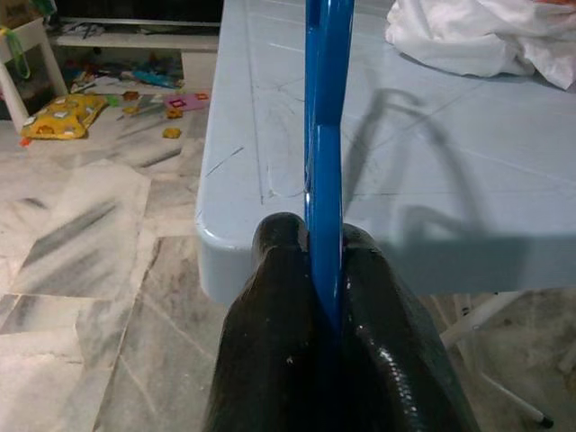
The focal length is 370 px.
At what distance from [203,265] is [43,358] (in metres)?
0.972

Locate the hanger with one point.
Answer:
[325, 134]

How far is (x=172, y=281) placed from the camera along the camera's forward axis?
1.056 meters

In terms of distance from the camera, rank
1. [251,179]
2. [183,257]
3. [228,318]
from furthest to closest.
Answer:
[183,257] > [251,179] > [228,318]

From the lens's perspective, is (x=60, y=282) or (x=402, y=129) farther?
(x=60, y=282)

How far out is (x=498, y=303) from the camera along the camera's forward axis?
1.814 feet

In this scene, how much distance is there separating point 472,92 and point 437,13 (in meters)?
0.078

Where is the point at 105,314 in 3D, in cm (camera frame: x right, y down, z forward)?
(-49.5, 26.5, 96.7)

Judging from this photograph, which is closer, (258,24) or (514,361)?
(258,24)

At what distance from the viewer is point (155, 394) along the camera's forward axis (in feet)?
2.676

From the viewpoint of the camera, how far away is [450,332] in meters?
0.607

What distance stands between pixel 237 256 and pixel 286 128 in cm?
11.3

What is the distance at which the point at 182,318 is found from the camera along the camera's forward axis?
96.3 centimetres

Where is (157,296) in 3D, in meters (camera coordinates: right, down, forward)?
(-0.375, 0.228, 1.015)

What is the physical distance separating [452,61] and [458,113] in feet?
0.275

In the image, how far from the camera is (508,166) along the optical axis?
216 mm

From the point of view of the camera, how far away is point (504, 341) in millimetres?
975

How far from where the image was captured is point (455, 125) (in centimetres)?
25.7
